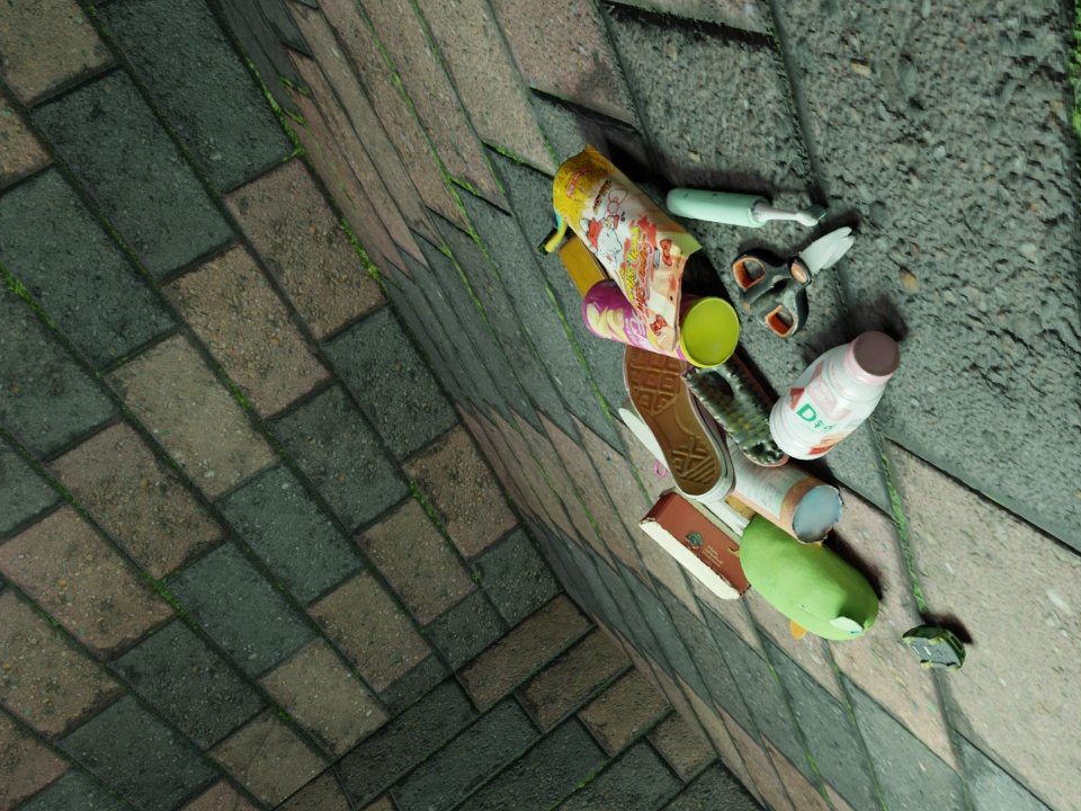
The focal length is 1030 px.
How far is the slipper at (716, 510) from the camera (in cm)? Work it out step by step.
Edges: (618, 412), (746, 526)
Physical size across the line of sight ≈ 22.6 cm
Size in the image = sqrt((746 - 618)^2 + (526 - 412)^2) = 171 px
Distance from the camera = focal length * physical size / size in the image = 1030 * 22.6 / 171 = 136.1 cm
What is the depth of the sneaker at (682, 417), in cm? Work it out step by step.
Edges: (627, 348), (709, 503)
Physical size across the line of sight ≈ 19.9 cm
Size in the image = sqrt((709 - 627)^2 + (503 - 348)^2) = 175 px
Distance from the camera = focal length * physical size / size in the image = 1030 * 19.9 / 175 = 117.1 cm
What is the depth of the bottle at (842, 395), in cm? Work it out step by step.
Edges: (781, 448), (892, 338)
Physical size across the line of sight ≈ 13.5 cm
Size in the image = sqrt((892 - 781)^2 + (448 - 338)^2) = 156 px
Distance from the camera = focal length * physical size / size in the image = 1030 * 13.5 / 156 = 89.1 cm
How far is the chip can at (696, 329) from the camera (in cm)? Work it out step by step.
Edges: (582, 311), (738, 337)
Physical size across the line of sight ≈ 16.9 cm
Size in the image = sqrt((738 - 582)^2 + (337 - 311)^2) = 158 px
Distance from the camera = focal length * physical size / size in the image = 1030 * 16.9 / 158 = 110.2 cm
